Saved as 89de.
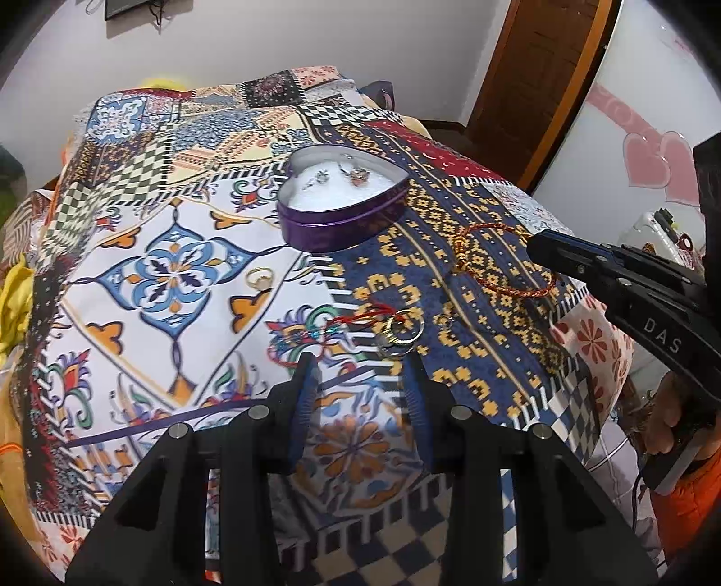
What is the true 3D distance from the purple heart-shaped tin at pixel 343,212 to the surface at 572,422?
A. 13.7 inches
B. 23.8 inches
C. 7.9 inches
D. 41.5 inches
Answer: C
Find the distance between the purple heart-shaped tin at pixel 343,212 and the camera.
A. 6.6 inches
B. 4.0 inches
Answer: A
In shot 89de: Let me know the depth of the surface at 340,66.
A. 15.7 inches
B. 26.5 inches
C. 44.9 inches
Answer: C
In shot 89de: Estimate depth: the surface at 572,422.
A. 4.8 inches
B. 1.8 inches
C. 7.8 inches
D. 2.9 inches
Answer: A
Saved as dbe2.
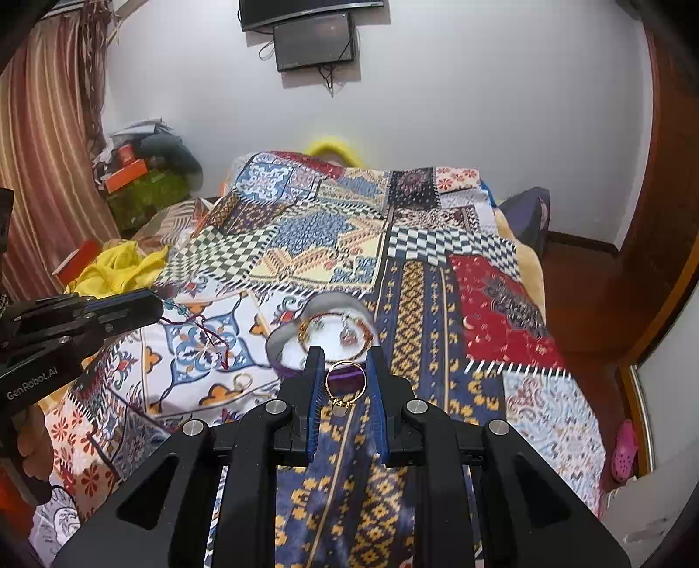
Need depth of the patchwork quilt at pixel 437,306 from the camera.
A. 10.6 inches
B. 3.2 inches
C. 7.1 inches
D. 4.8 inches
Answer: A
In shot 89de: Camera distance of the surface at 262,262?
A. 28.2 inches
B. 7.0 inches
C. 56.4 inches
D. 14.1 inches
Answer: B
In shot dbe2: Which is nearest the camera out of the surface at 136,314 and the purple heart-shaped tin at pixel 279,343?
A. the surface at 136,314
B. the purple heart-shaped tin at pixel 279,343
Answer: A
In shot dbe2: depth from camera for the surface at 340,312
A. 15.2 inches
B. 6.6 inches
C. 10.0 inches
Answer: C
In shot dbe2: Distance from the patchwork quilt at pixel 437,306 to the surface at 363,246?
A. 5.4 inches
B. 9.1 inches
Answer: A
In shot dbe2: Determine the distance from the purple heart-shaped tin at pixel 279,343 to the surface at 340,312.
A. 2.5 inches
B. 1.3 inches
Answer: A
